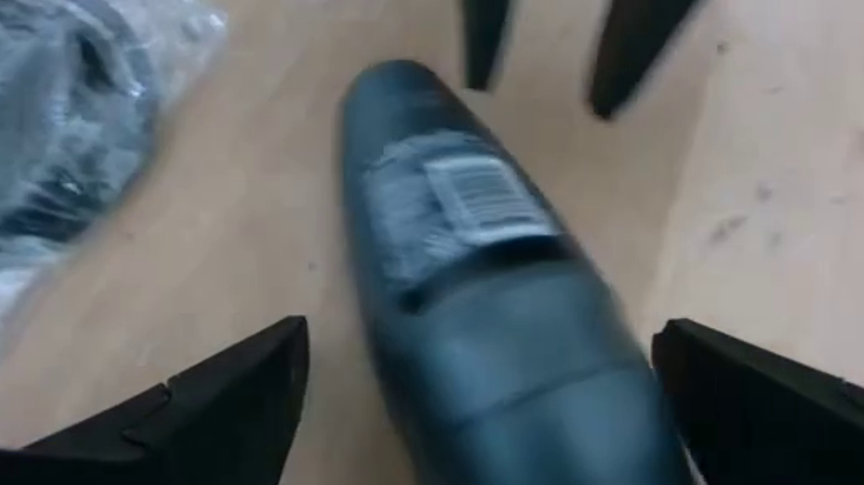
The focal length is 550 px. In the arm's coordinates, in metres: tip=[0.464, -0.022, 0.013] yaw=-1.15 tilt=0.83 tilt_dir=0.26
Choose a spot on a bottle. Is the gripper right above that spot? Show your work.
Bottle: at (472, 290)
Where the gripper would land: (479, 340)
Offset right in the picture ≈ -0.008 m
Offset up in the picture ≈ 0.000 m
Picture right, in the arm's axes = (cos(yaw), sin(yaw)) = (cos(-1.15), sin(-1.15)) = (0.408, -0.913)
Picture up, in the arm's axes = (-sin(yaw), cos(yaw)) = (0.913, 0.408)
Move = offset right · picture right + offset up · picture up = -0.008 · (0.408, -0.913) + 0.000 · (0.913, 0.408) = (-0.003, 0.007) m
Target = tip + move = (0.464, -0.022) + (-0.003, 0.007) = (0.461, -0.015) m
Length of the move = √((-0.003)² + 0.007²) = 0.008 m
Lined up (within 0.02 m)? 0.008 < 0.02, so yes
